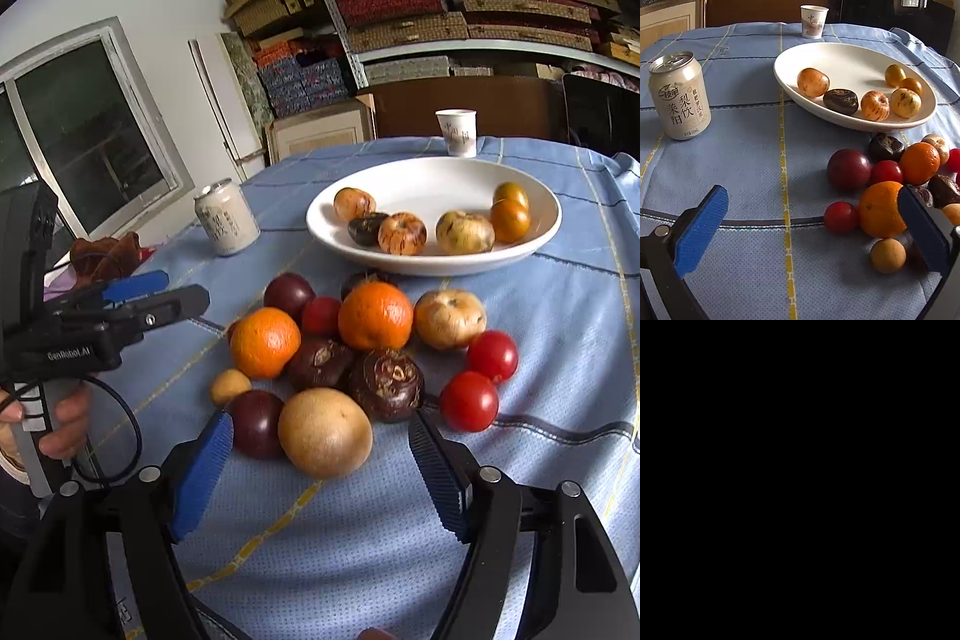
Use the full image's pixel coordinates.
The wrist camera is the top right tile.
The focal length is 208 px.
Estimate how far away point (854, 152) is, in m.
0.182
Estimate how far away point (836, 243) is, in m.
0.149
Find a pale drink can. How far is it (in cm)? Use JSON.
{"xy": [680, 99], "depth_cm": 17.7}
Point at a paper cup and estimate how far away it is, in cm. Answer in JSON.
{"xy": [814, 21], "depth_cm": 47.7}
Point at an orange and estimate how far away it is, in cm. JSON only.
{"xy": [879, 211], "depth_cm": 13.8}
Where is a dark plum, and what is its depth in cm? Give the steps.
Pixel: (849, 169)
Edge pixels: (827, 168), (871, 173)
Size in the image = sqrt((871 - 827)^2 + (173 - 168)^2) = 44 px
True size ≈ 4.0 cm
Distance = focal length * true size / size in the image = 208 * 4.0 / 44 = 18.9 cm
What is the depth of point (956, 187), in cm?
16.8
